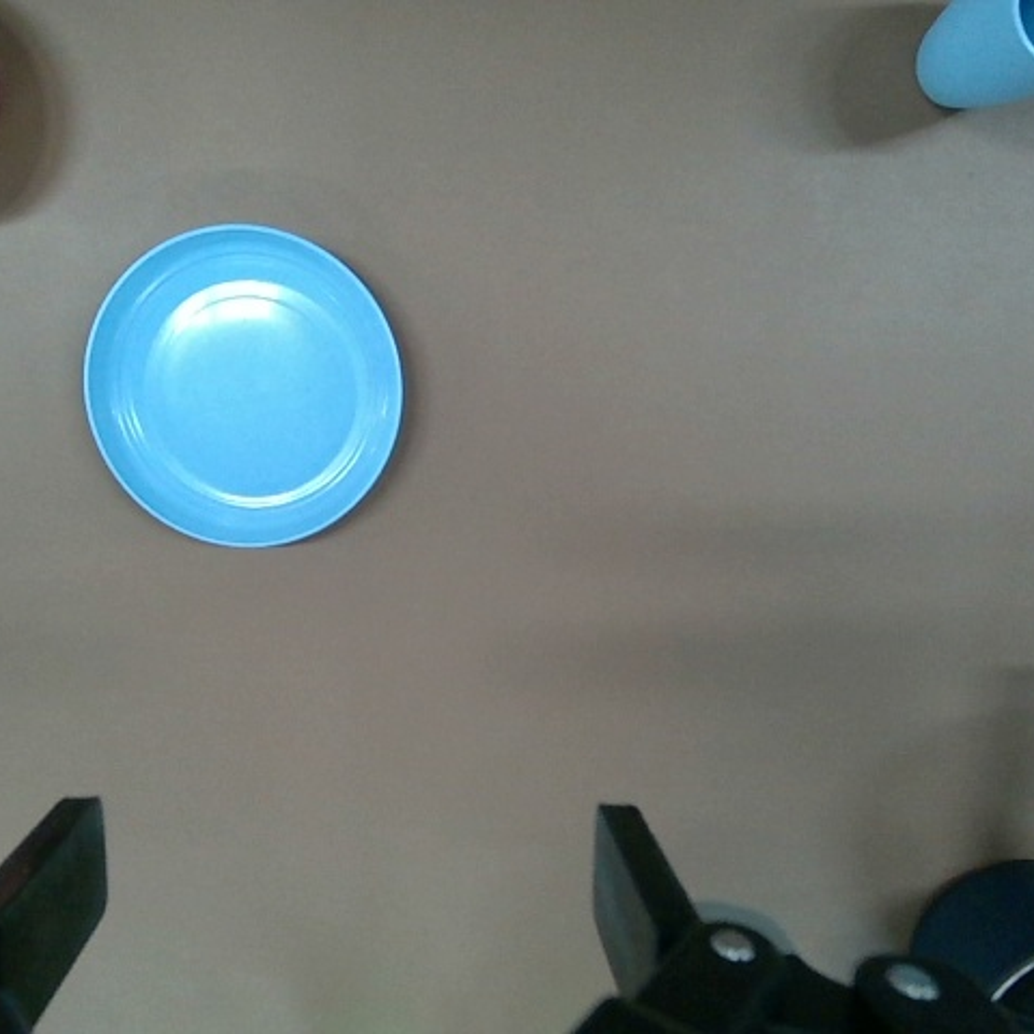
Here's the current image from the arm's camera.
- For a 30 centimetres opening, is the blue plate near (242, 356) narrow enough? (yes/no)
- Yes.
- Could you estimate how far the blue plate near (242, 356) is from the camera?
- Approx. 52.4 centimetres.
